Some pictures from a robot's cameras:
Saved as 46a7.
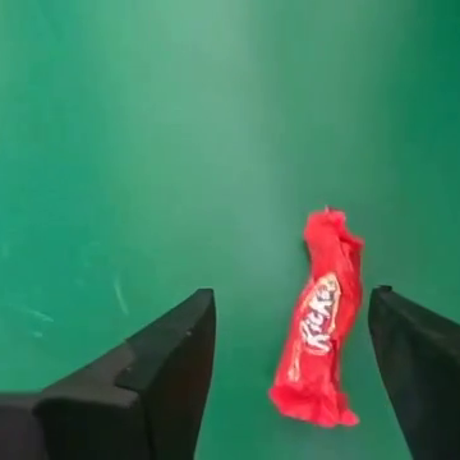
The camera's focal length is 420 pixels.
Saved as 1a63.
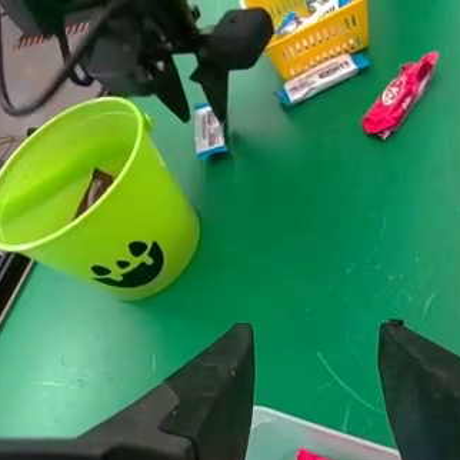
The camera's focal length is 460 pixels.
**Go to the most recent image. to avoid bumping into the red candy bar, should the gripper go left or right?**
left

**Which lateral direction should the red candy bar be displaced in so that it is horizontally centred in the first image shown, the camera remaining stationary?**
left

